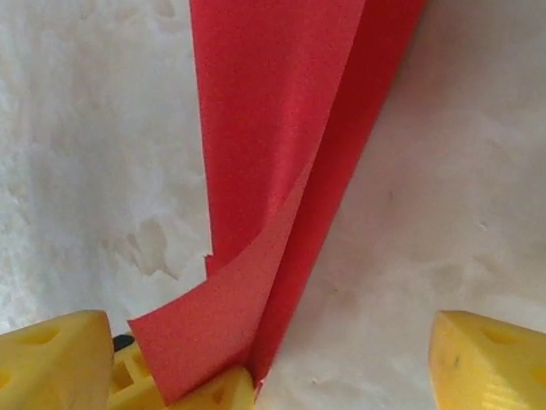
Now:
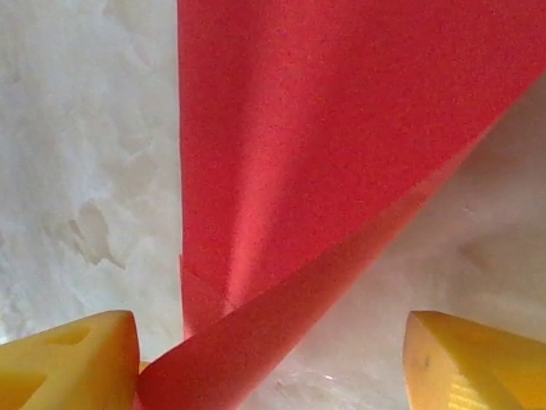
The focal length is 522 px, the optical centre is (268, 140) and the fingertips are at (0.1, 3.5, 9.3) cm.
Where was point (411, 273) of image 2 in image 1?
[435, 278]
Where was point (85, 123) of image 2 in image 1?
[157, 148]
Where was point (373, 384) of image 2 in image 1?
[399, 378]
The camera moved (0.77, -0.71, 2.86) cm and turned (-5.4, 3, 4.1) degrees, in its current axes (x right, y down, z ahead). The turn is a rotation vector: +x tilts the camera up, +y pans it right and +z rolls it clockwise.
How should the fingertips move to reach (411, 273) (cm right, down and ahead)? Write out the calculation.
In image 1: (435, 278)
Lens distortion: small
With the camera's turn undone = (435, 278) rotated by (5.4, -3, -4.1) degrees = (410, 214)
Disparity in y = 214 - 273 = -59 px
Pixels from centre = 214 - 140 = 74 px
Depth = (focal length × move down - pixels from centre × move ahead) / disparity = (522 × (-0.71) - 74 × 2.86) / (-59) = (-370.62 - 211.64) / (-59) = -582.26 / (-59) = 9.9 cm
Right of the camera = (x - centre x) × depth / focal length = (411 - 268) × 9.9 / 522 = 2.7 cm
Down from the camera = (y - centre y) × depth / focal length = (273 - 140) × 9.9 / 522 = 2.5 cm
Offset = (right, down, depth) - fingertips = (2.7, 2.5, 9.9) - (0.1, 3.5, 9.3) = (2.6, -1.0, 0.6) cm
Would closing now pinch that exact spot? maybe
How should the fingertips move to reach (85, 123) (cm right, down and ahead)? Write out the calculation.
In image 1: (157, 148)
Lens distortion: small
With the camera's turn undone = (157, 148) rotated by (5.4, -3, -4.1) degrees = (127, 108)
Disparity in x = 127 - 85 = 42 px
Pixels from centre = 127 - 268 = -141 px
Depth = (focal length × move right - pixels from centre × move ahead) / disparity = (522 × 0.77 - (-141) × 2.86) / 42 = (401.94 - (-403.26)) / 42 = 805.2 / 42 = 19.2 cm
Right of the camera = (x - centre x) × depth / focal length = (85 - 268) × 19.2 / 522 = -6.7 cm
Down from the camera = (y - centre y) × depth / focal length = (123 - 140) × 19.2 / 522 = -0.6 cm
Offset = (right, down, depth) - fingertips = (-6.7, -0.6, 19.2) - (0.1, 3.5, 9.3) = (-6.8, -4.1, 9.9) cm
Would closing now pinch that exact spot? no
